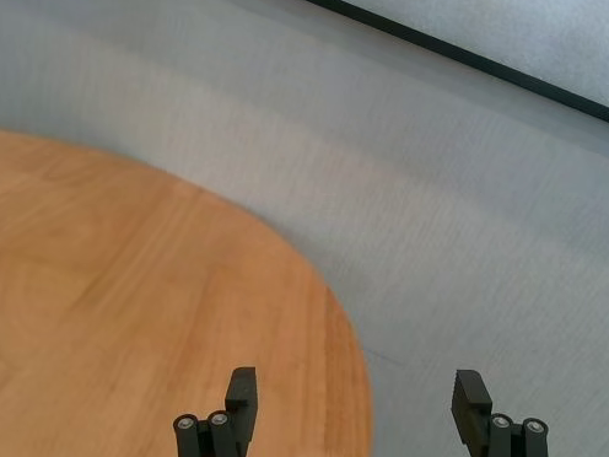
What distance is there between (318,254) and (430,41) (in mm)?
267

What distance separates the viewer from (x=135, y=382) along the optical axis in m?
0.315

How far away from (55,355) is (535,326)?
18.89 inches

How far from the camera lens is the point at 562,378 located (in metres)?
0.546

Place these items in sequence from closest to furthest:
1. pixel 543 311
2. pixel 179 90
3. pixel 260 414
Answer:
pixel 260 414, pixel 543 311, pixel 179 90

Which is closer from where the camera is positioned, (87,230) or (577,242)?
(87,230)

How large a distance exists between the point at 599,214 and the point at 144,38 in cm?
52.4

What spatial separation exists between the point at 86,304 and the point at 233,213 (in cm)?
23.5

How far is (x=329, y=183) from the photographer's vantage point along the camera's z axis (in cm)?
55.4

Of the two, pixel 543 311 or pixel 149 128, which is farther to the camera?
pixel 149 128

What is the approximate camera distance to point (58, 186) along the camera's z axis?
0.502 m

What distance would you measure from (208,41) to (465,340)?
0.452 metres

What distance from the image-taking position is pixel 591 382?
537mm

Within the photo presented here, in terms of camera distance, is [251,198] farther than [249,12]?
Yes

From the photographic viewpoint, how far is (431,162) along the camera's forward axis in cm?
51.2

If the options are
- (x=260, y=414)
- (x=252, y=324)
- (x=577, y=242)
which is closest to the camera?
(x=260, y=414)

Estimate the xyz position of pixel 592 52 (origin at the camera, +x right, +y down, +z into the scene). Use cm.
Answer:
(25.2, -15.4, 41.9)

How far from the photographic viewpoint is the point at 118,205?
50.5cm

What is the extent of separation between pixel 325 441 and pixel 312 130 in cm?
33.4

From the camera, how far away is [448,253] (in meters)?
0.539

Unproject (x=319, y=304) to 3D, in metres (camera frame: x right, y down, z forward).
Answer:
(0.015, 0.073, 0.462)

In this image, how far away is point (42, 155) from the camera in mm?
548

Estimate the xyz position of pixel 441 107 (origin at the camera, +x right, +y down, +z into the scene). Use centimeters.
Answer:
(13.8, -12.2, 49.0)
